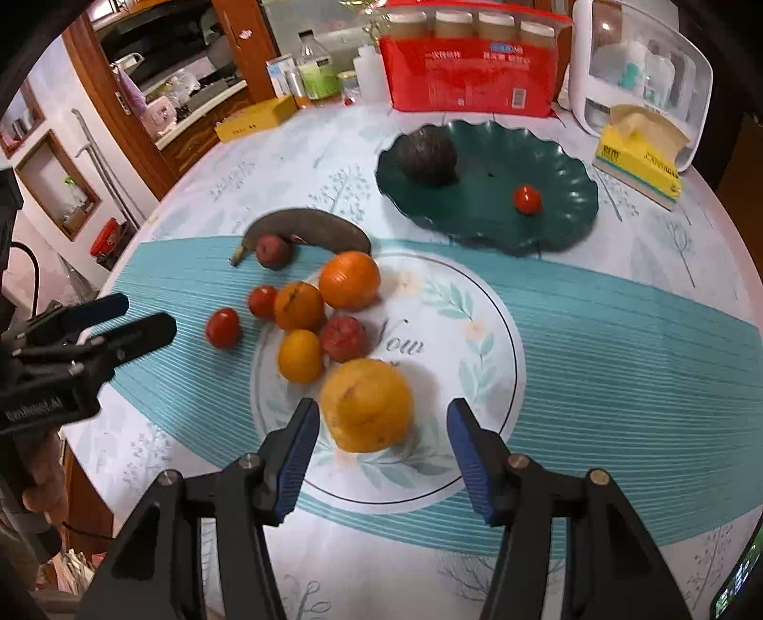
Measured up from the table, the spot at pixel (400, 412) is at 0.04 m.
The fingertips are 0.06 m off the table.
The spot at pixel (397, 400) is 0.04 m above the table.
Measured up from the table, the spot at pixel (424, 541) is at 0.00 m.
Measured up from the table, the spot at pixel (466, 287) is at 0.00 m.
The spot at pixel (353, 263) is 0.04 m above the table.
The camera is 0.19 m above the table.
